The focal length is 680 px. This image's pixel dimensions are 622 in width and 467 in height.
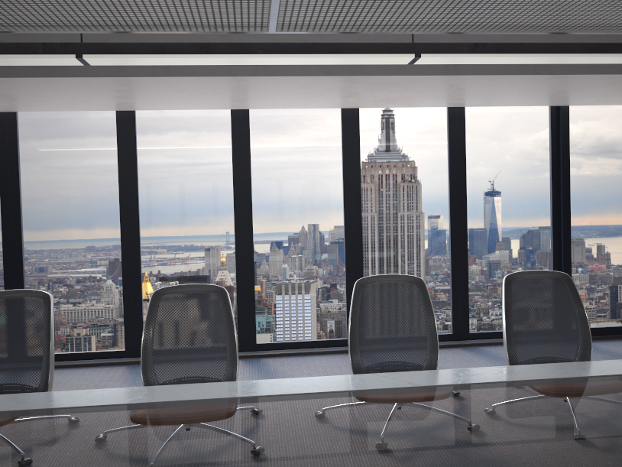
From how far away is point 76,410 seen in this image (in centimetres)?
283

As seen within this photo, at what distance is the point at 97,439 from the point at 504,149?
585 cm

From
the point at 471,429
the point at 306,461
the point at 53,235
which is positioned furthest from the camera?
the point at 53,235

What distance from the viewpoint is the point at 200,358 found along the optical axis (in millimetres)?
3448

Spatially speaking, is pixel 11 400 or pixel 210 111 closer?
pixel 11 400

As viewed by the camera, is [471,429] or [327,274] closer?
[471,429]

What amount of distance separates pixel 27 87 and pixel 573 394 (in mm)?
4535

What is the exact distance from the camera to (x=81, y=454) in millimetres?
2319

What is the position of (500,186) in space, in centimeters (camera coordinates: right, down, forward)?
(206, -51, 730)

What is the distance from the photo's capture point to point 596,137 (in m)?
7.31

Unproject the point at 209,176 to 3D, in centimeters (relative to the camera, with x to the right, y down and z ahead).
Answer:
(-104, -59, 702)

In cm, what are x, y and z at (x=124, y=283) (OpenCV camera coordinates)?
(-190, 51, 697)

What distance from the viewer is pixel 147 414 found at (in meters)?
2.74

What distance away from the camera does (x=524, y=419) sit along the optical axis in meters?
2.51

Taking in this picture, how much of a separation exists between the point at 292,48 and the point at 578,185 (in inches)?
177

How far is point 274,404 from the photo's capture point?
2813 mm

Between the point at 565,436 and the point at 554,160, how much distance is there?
552 centimetres

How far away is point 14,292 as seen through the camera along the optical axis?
360cm

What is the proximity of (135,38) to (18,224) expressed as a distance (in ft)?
9.23

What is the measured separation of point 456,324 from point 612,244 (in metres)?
1.95

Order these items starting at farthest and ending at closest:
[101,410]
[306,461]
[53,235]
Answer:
[53,235] → [101,410] → [306,461]

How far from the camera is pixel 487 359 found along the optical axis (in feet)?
21.7

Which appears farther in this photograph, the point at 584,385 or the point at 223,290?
the point at 223,290
